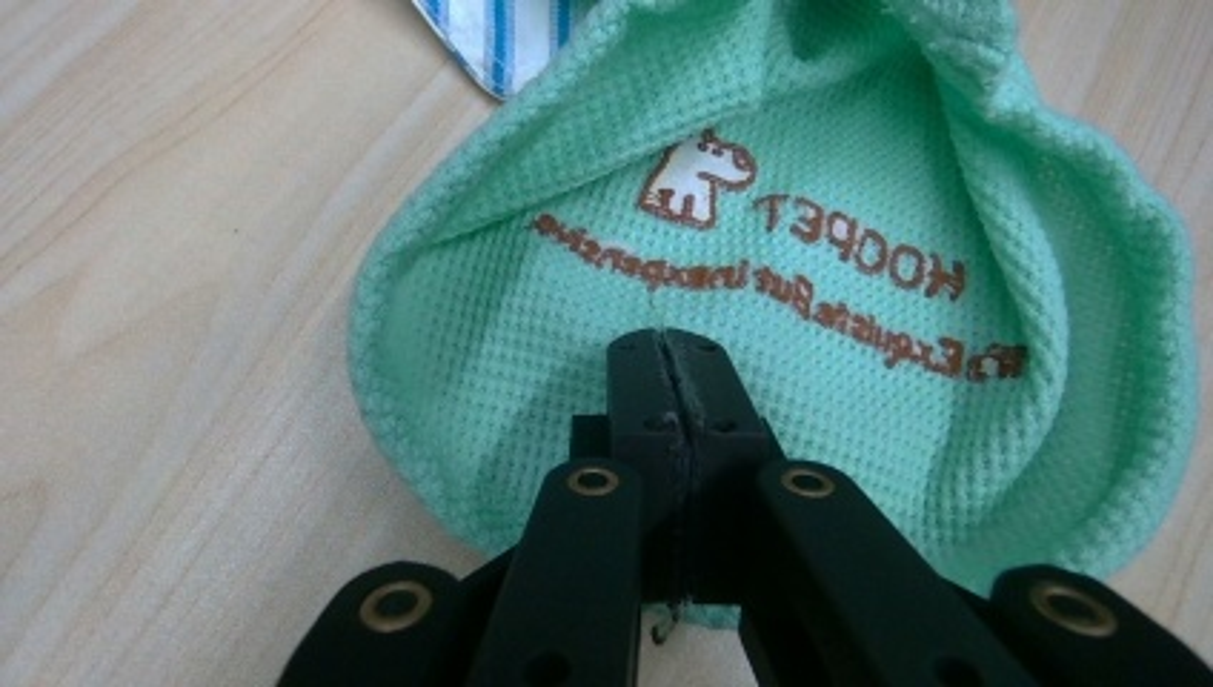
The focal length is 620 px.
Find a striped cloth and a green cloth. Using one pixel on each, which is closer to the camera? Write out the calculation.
Striped cloth: at (493, 35), depth ≈ 13.0 cm
Green cloth: at (799, 184), depth ≈ 10.3 cm
Comparison: 10.3 < 13.0
Answer: green cloth
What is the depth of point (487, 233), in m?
0.098
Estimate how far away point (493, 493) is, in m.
0.091
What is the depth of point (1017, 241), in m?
0.098
